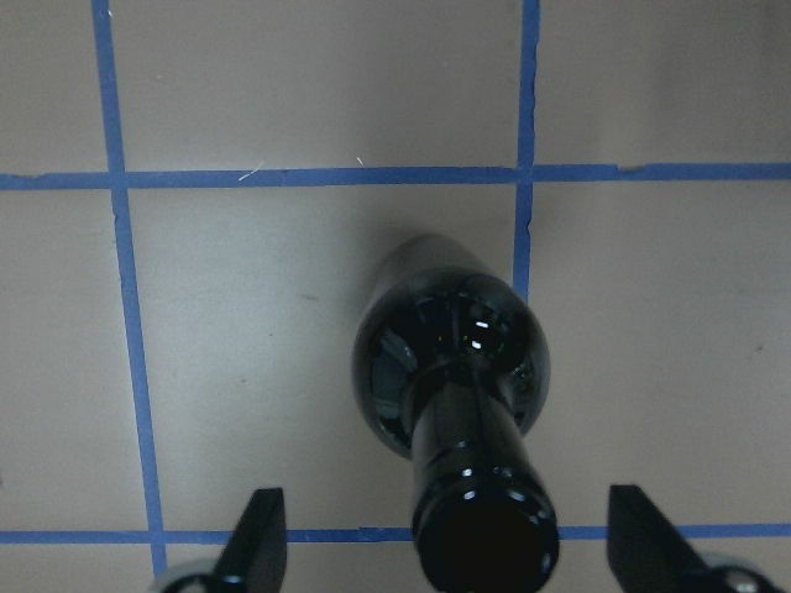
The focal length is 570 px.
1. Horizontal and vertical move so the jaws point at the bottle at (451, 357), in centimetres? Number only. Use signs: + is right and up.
[0, 4]
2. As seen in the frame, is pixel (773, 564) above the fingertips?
no
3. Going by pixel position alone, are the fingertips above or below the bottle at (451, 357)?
below
